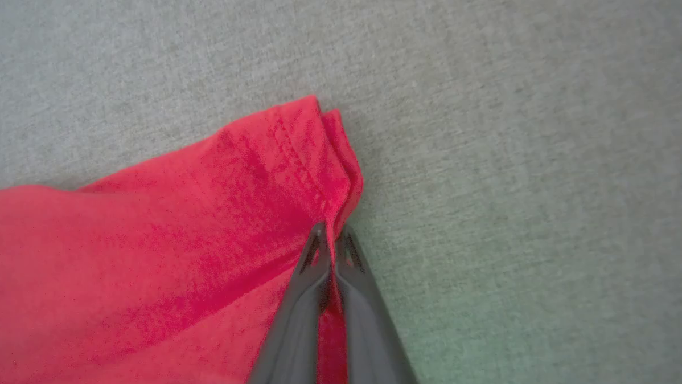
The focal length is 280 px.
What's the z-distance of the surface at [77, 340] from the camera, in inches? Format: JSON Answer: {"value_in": 4.1}
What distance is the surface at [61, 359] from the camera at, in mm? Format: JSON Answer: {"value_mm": 105}
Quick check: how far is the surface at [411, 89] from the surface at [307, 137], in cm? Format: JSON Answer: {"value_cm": 4.1}
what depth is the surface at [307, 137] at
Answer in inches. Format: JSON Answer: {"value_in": 3.7}
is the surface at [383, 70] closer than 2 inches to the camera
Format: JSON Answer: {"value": false}
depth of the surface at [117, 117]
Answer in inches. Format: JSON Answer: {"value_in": 4.5}
